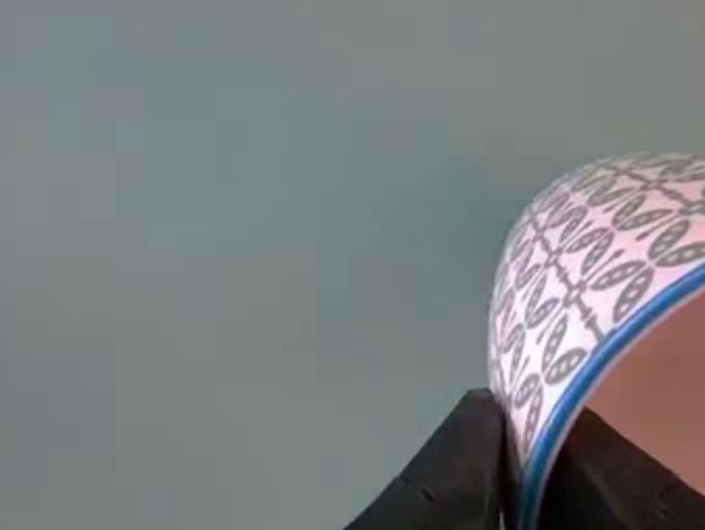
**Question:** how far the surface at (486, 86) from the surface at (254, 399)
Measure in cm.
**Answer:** 12.1cm

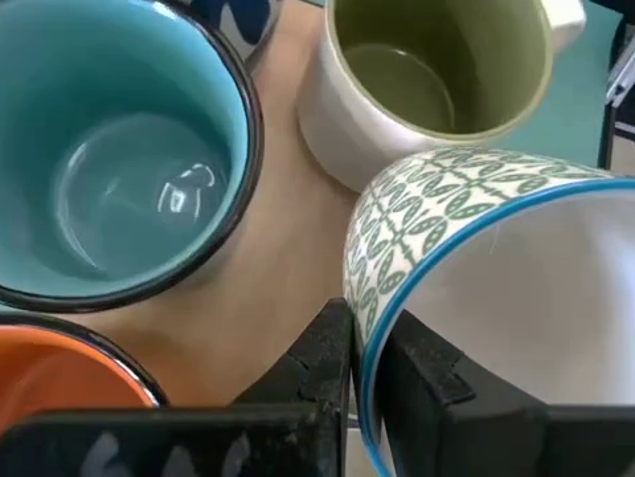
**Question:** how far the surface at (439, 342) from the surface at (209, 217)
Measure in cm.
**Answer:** 16.6cm

